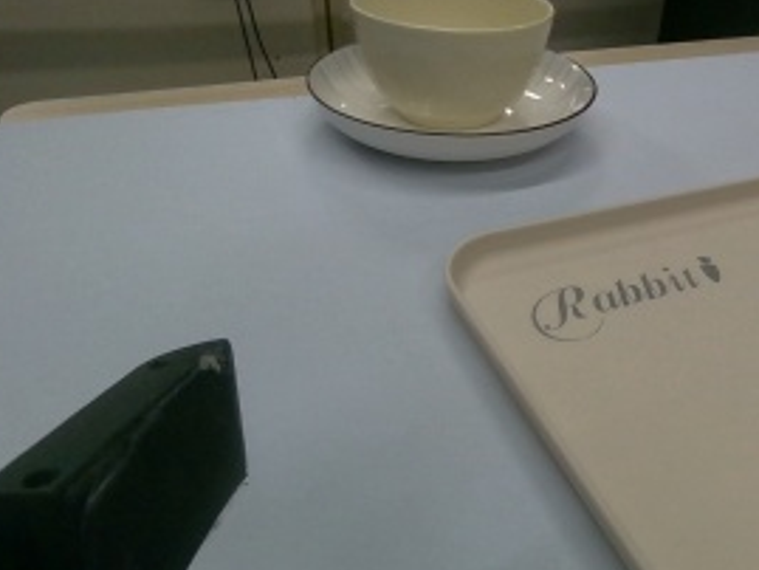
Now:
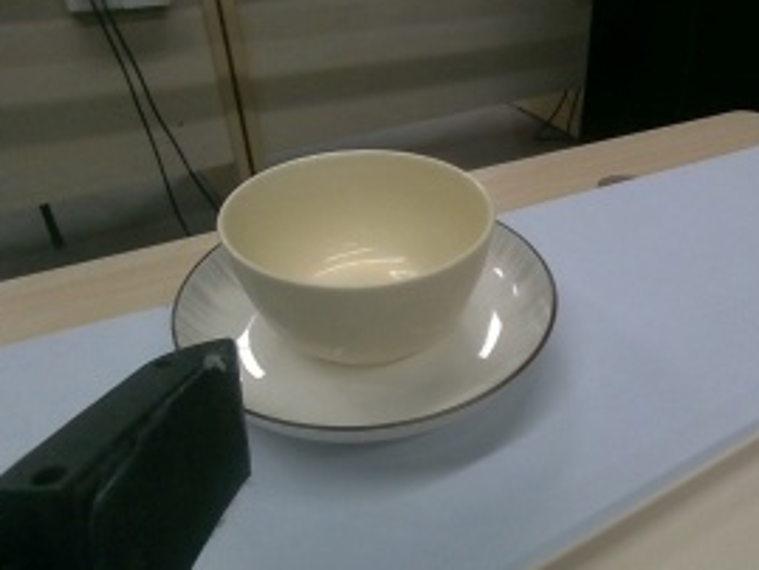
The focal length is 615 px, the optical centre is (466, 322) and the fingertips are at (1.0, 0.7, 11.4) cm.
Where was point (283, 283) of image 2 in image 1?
[394, 27]
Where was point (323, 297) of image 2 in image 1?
[420, 39]
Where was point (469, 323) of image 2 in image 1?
[522, 107]
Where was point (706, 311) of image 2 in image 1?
[722, 131]
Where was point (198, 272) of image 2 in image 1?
[325, 64]
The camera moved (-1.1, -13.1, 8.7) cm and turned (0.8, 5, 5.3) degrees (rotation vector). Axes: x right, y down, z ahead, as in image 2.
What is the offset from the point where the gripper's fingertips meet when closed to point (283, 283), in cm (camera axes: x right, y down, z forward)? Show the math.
Same point in image 1: (394, 27)
Lens distortion: small
Corrected for the turn = (394, 27) rotated by (-0.8, -5, -5.3) degrees = (313, 43)
Disparity in y = 43 - 283 = -240 px
Pixels from centre = 43 - 322 = -279 px
Depth = (focal length * move down - pixels from centre * move ahead) / disparity = (615 * (-13.1) - (-279) * 8.7) / (-240) = (-8056.5 - (-2427.3)) / (-240) = -5629.2 / (-240) = 23.5 cm
Right of the camera = (x - centre x) * depth / focal length = (283 - 466) * 23.5 / 615 = -7.0 cm
Down from the camera = (y - centre y) * depth / focal length = (283 - 322) * 23.5 / 615 = -1.5 cm
From the fingertips = (right, down, depth) - fingertips = (-7.0, -1.5, 23.5) - (1.0, 0.7, 11.4) = (-8.0, -2.2, 12.1) cm
If I closed now, would that point be between the fingertips? no
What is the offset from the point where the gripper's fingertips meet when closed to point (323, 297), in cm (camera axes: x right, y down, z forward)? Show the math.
Same point in image 1: (420, 39)
Lens distortion: small
Corrected for the turn = (420, 39) rotated by (-0.8, -5, -5.3) degrees = (340, 54)
Disparity in y = 54 - 297 = -243 px
Pixels from centre = 54 - 322 = -268 px
Depth = (focal length * move down - pixels from centre * move ahead) / disparity = (615 * (-13.1) - (-268) * 8.7) / (-243) = (-8056.5 - (-2331.6)) / (-243) = -5724.9 / (-243) = 23.6 cm
Right of the camera = (x - centre x) * depth / focal length = (323 - 466) * 23.6 / 615 = -5.5 cm
Down from the camera = (y - centre y) * depth / focal length = (297 - 322) * 23.6 / 615 = -1.0 cm
From the fingertips = (right, down, depth) - fingertips = (-5.5, -1.0, 23.6) - (1.0, 0.7, 11.4) = (-6.5, -1.7, 12.2) cm
If I closed now, would that point be between the fingertips? no
